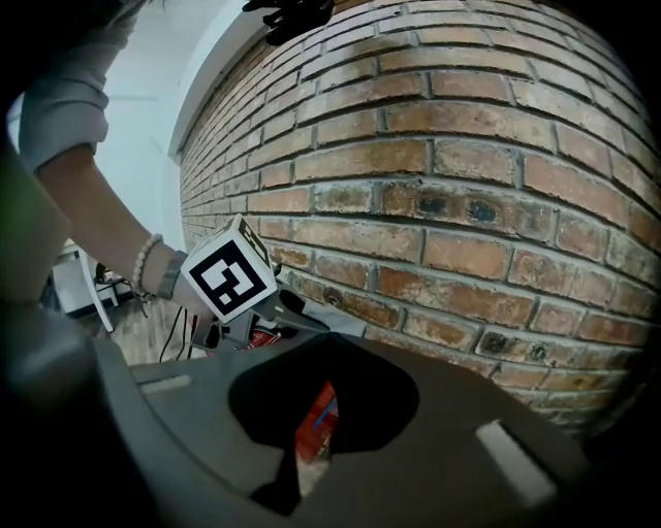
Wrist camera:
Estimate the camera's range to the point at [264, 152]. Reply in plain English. 31.9 cm, roughly.
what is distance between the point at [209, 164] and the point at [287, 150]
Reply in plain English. About 58.5 cm apart.
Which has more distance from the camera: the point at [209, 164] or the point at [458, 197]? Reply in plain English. The point at [209, 164], it's more distant.
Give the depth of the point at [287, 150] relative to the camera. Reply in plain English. It's 27.9 cm away.
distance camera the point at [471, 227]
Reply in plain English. It's roughly 15.0 cm from the lens.
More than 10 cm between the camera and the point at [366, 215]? yes
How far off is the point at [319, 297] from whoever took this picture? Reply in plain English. Depth: 31.7 cm.
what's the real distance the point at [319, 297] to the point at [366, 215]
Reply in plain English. I get 18.8 cm.
